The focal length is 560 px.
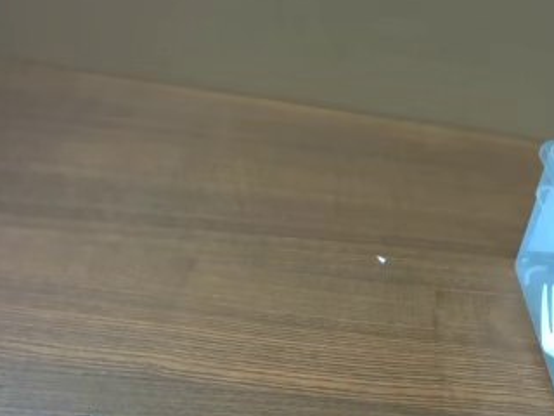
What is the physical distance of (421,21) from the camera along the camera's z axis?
0.549m

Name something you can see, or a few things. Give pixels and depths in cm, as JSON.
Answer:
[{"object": "plain tan wall", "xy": [343, 2], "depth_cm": 55.4}]

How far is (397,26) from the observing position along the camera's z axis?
55.7 cm

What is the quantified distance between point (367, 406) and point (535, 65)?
42.3 centimetres

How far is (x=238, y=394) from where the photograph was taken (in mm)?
299

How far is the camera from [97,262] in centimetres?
38.3

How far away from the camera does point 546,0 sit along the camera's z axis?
1.698 feet

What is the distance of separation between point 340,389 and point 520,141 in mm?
410

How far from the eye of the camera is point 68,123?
539 mm

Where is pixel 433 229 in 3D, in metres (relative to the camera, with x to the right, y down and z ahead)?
(0.126, 0.017, 0.438)

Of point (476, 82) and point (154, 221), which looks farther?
point (476, 82)

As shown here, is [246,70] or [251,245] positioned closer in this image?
[251,245]

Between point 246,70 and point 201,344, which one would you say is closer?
point 201,344

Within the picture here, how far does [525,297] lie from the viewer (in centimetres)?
36.6

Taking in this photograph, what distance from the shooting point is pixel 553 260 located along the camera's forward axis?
328 millimetres

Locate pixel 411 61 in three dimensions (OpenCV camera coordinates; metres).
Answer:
(0.139, -0.150, 0.572)

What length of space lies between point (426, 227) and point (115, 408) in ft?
0.862

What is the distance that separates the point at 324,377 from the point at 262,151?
26.2cm
